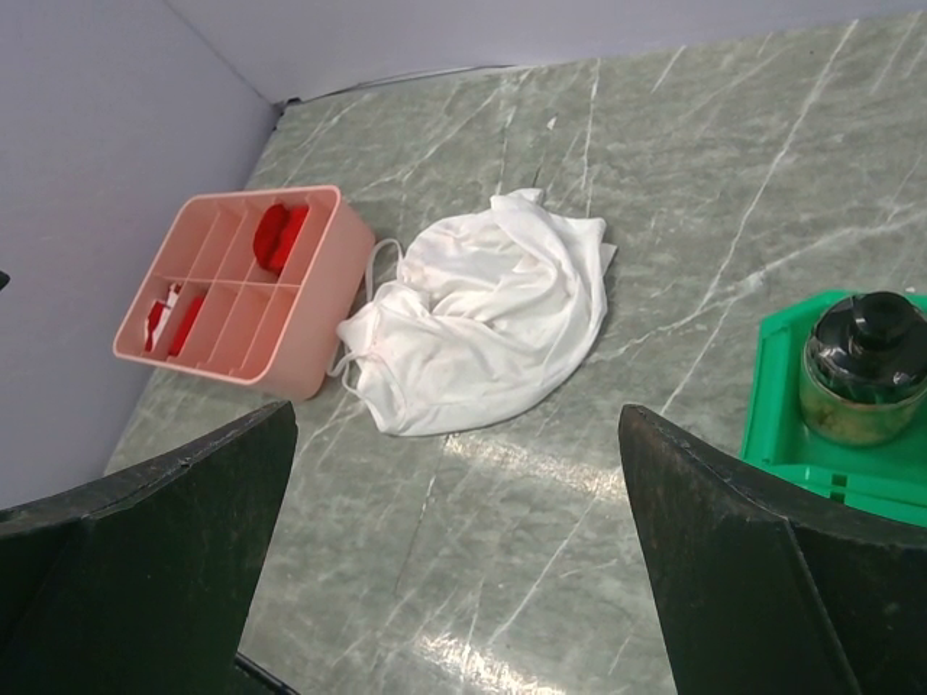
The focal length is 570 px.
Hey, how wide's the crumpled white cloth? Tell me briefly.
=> About 313mm across.
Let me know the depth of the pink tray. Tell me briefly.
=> Somewhere near 600mm.
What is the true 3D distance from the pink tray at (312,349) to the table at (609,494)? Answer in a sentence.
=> It's about 337mm.
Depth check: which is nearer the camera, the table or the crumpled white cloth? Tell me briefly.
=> Closer: the table
